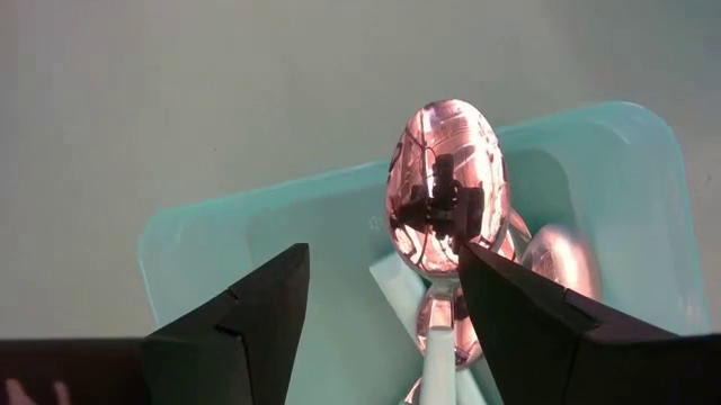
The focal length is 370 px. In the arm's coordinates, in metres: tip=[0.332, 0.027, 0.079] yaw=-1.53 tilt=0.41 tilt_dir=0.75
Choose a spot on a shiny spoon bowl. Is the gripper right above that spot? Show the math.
Shiny spoon bowl: pixel (444, 185)
Going straight down, the gripper lands at: (403, 253)
Gap right in the picture ≈ 0.013 m
Gap up in the picture ≈ 0.022 m
Picture right, in the arm's axes = (cos(yaw), sin(yaw)) = (cos(-1.53), sin(-1.53)) = (0.041, -0.999)
Picture up, in the arm's axes = (-sin(yaw), cos(yaw)) = (0.999, 0.041)
Move = gap right × picture right + gap up × picture up = 0.013 × (0.041, -0.999) + 0.022 × (0.999, 0.041) = (0.023, -0.012) m
Goal = tip + move = (0.332, 0.027) + (0.023, -0.012) = (0.355, 0.015) m
Length of the move = √(0.023² + (-0.012)²) = 0.026 m
Lined up (within 0.02 m)? 0.026 ≥ 0.02, so no
